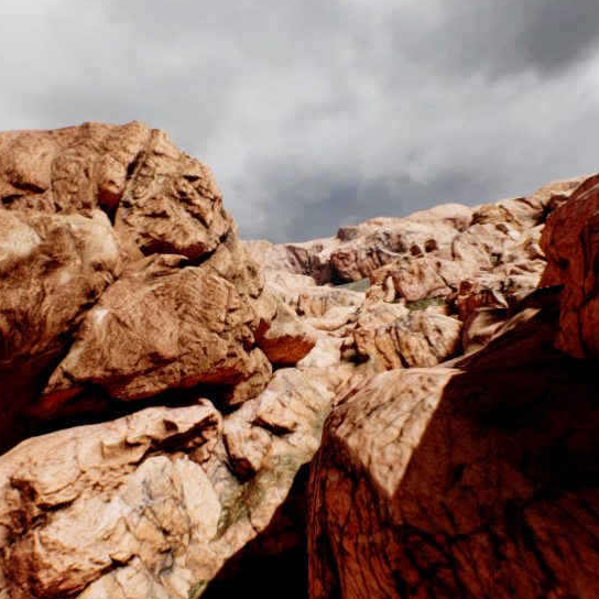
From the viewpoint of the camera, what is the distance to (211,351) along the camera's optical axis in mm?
25661

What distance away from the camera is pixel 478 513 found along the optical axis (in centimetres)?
807

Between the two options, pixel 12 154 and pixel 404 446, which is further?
pixel 12 154

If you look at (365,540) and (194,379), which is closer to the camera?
(365,540)

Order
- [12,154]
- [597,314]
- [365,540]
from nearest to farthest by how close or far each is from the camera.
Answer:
[365,540], [597,314], [12,154]

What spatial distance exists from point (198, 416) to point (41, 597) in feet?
39.1

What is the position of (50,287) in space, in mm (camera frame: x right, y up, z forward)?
(-13882, 660, 19401)

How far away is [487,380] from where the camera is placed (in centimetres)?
1141

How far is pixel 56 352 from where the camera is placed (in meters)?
20.9

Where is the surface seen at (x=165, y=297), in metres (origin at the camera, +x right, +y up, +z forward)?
(-9.62, 0.14, 25.17)

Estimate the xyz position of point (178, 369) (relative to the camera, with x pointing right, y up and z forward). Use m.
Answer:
(-8.61, -4.95, 25.19)

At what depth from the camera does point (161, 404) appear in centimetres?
2649

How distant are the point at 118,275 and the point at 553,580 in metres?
27.0

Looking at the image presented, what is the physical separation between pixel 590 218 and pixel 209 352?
22304 millimetres

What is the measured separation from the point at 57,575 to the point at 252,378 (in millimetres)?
18638

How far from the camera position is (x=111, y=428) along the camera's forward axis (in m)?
22.9

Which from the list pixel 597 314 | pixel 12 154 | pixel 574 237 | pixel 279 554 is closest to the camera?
pixel 597 314

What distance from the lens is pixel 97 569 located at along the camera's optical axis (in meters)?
19.4

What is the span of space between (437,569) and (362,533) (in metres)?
2.30

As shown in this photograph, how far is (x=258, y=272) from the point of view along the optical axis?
32321mm

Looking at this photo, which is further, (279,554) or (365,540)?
(279,554)

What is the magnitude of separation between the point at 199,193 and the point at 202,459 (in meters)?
22.3

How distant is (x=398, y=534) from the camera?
902 centimetres
